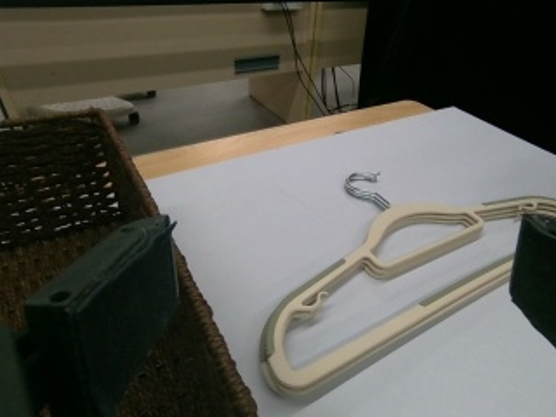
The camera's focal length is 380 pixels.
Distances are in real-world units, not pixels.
For the log: distance between pixel (188, 301) and pixel (237, 211)? 25.1 cm
For the log: distance between pixel (386, 228) and pixel (454, 174)? 17.9 cm
For the log: distance between pixel (231, 101) and pixel (223, 174)? 182.2 cm
Ranking pixel (188, 301) and pixel (454, 174) by distance from the camera, which comes out farther? pixel (454, 174)
